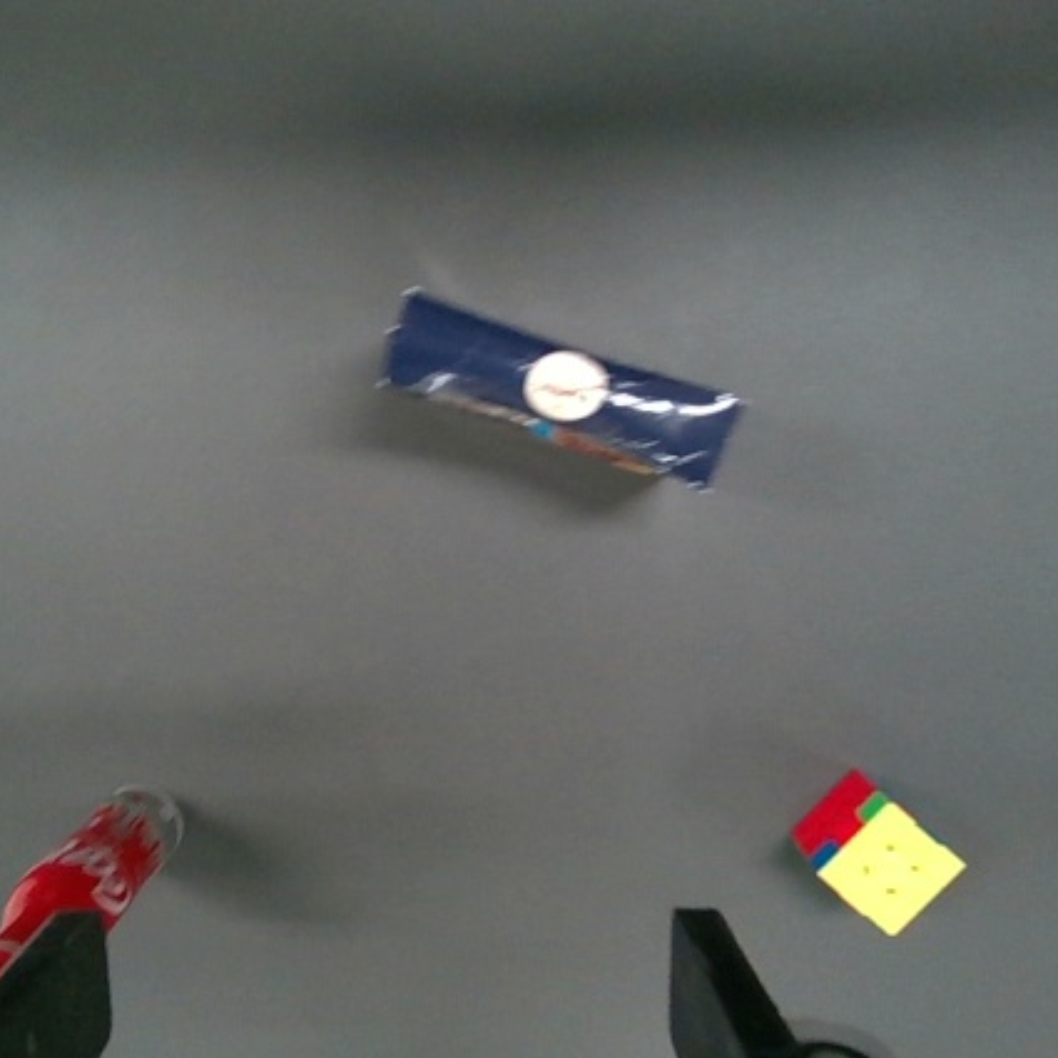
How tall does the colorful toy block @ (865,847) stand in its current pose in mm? 54
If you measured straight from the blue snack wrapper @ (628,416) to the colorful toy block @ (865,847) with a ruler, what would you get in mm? 280
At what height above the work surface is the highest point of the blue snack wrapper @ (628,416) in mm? 127
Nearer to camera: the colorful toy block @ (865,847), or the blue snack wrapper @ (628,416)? blue snack wrapper
